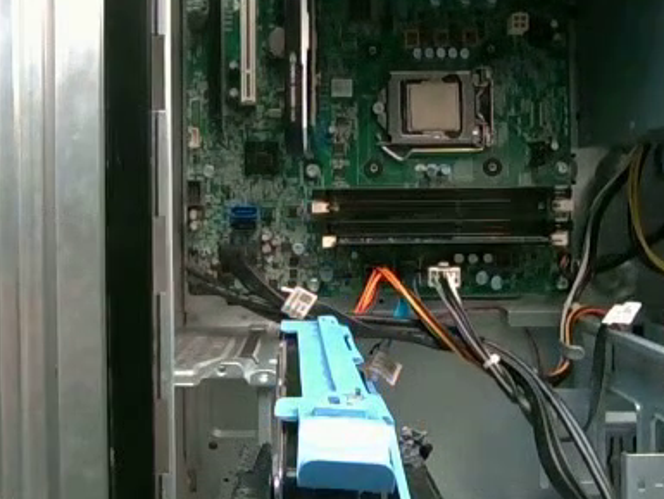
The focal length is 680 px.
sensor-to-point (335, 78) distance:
430 mm
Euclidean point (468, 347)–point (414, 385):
84 mm
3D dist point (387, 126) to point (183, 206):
137 mm
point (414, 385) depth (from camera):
462 mm
